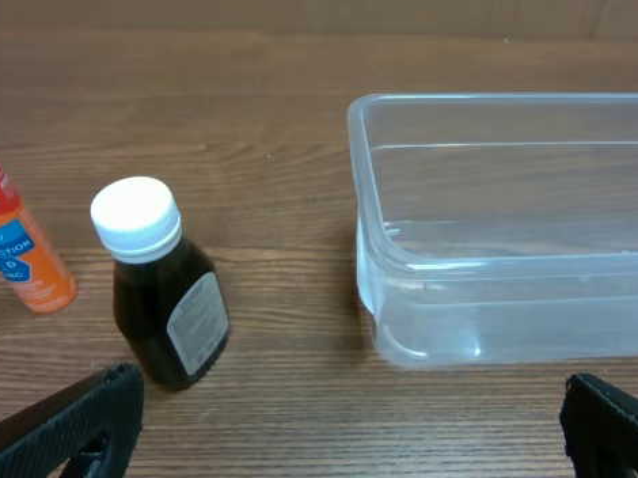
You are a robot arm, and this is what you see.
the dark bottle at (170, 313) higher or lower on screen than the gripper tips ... higher
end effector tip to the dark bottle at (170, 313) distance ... 12.0 cm
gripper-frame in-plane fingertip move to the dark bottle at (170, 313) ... left by 7.7 cm and down by 4.0 cm
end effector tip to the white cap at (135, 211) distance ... 11.1 cm
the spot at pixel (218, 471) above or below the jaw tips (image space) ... below
